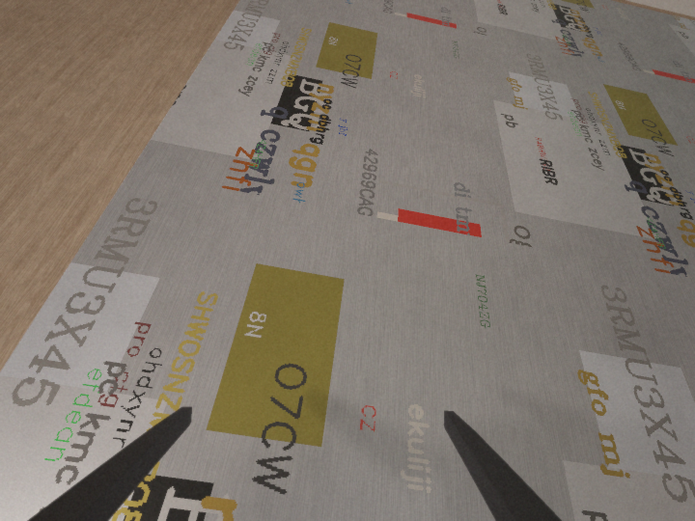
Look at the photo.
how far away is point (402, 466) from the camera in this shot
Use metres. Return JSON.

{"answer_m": 0.217}

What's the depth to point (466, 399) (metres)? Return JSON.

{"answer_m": 0.244}

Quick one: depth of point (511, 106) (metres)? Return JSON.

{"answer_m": 0.453}

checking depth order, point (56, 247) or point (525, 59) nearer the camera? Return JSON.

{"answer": "point (525, 59)"}

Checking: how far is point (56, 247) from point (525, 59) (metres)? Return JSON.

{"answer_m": 1.470}

